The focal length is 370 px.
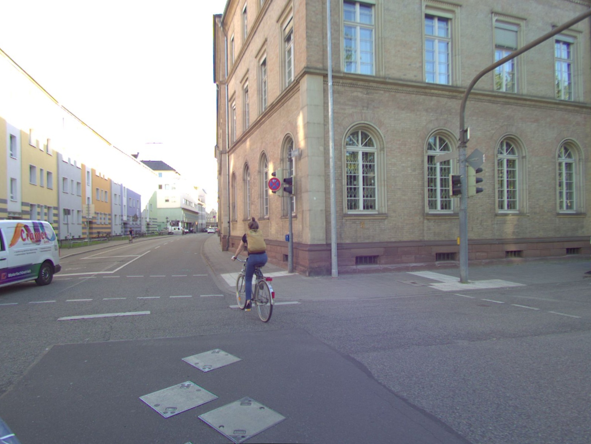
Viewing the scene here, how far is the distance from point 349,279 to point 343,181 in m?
2.94

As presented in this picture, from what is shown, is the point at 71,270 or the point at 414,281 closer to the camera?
the point at 414,281

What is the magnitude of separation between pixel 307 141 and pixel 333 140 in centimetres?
84

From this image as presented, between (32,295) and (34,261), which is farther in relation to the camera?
(34,261)

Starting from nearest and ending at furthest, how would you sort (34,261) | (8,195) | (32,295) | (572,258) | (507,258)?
(32,295) < (34,261) < (507,258) < (572,258) < (8,195)

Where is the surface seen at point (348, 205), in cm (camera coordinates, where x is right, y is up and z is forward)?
(166, 51, 1164)

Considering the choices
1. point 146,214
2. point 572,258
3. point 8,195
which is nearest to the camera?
point 572,258

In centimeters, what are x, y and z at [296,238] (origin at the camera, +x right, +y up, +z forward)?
(0, -53, 1212)

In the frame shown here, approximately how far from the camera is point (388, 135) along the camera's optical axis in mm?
11974

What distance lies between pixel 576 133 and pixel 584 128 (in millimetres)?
539

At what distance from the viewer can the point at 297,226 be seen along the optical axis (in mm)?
11986

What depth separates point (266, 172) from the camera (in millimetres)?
16170

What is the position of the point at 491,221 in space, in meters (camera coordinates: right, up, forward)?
(6.82, 0.03, 13.42)

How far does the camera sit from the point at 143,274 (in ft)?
39.7

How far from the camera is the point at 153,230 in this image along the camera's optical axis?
7195cm

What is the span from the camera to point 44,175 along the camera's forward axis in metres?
27.8

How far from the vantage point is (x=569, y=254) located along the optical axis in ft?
48.3

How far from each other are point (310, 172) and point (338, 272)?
2951mm

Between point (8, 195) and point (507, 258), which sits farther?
point (8, 195)

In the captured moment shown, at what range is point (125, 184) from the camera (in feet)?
175

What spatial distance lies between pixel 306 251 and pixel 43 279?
756 centimetres

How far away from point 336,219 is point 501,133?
24.8 ft

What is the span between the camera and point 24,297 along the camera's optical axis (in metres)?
7.78
